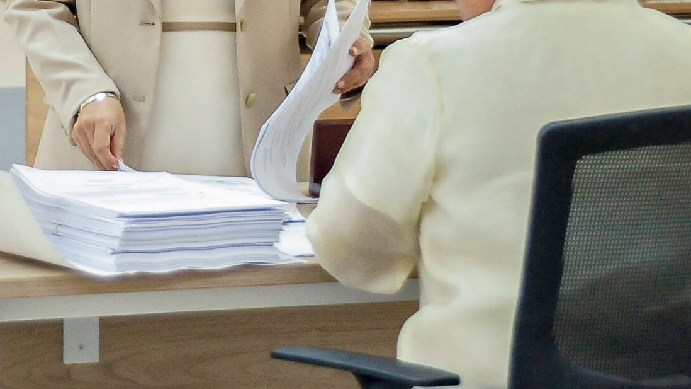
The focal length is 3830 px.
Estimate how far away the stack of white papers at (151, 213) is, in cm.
458.6
